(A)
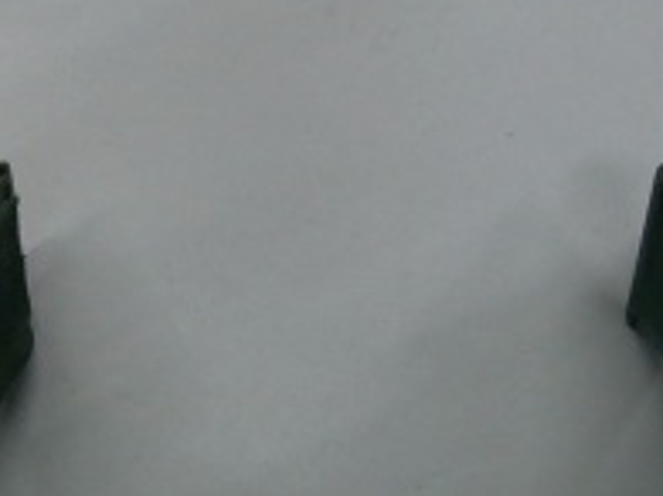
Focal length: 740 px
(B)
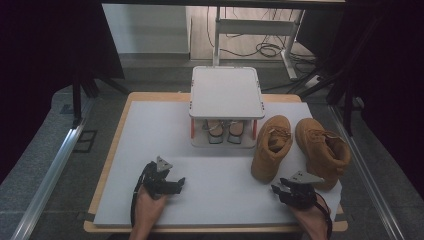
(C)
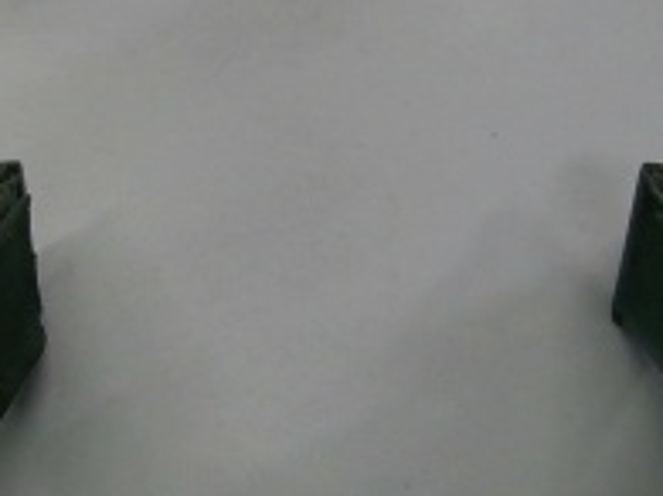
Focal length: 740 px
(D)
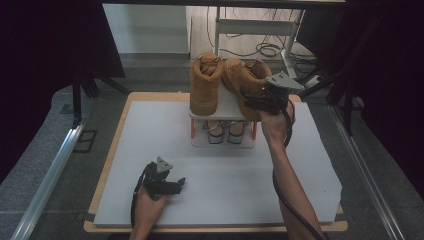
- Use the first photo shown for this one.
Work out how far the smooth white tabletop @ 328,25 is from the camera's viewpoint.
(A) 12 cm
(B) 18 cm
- A
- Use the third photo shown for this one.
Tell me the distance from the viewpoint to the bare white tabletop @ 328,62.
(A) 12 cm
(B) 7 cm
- A
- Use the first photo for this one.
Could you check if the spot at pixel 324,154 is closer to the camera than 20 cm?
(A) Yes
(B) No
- A
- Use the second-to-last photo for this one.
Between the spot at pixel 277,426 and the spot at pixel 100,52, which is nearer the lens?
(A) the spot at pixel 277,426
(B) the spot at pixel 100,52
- A
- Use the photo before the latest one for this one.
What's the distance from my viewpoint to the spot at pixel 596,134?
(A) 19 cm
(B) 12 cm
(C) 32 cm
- B
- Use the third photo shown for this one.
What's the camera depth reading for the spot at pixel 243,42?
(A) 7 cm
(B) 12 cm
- B
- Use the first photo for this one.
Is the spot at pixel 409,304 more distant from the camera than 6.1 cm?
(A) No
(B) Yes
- B
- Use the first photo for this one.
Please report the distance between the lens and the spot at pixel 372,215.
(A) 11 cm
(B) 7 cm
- A
